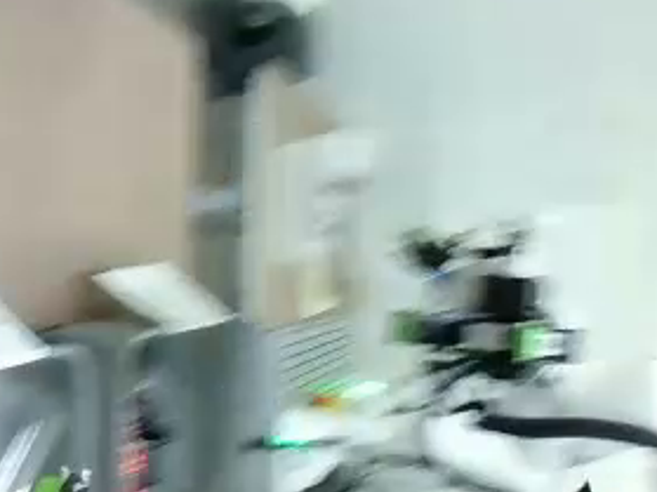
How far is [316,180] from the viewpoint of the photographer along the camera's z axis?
7.026ft

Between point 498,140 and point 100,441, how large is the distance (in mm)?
2934

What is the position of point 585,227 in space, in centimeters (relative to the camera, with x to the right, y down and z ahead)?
(102.3, -8.2, 330.1)

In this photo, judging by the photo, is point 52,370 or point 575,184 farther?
point 575,184

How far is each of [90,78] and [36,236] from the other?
0.18 meters

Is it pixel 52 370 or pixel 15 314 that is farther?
pixel 15 314

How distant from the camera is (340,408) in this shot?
2299 millimetres

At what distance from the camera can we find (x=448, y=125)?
3.44m

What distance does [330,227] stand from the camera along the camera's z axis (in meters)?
2.32

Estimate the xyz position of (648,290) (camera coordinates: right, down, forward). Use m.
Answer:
(1.277, 0.165, 3.240)

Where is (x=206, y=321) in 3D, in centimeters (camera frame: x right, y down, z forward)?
(-11.9, 7.3, 82.3)

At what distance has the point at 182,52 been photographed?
3.329 feet

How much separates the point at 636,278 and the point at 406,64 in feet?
4.19

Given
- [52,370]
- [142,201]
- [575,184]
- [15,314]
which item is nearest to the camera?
[52,370]

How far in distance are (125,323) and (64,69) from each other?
24.1cm

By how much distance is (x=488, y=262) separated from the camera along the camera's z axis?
28.91 inches

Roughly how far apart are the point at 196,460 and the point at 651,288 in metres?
2.72

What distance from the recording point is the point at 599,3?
3235 mm

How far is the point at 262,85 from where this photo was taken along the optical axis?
1.82 meters

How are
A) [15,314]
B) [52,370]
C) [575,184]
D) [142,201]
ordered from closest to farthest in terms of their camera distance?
[52,370] → [15,314] → [142,201] → [575,184]

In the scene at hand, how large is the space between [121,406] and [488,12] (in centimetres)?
303.3

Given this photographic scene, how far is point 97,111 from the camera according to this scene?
811mm
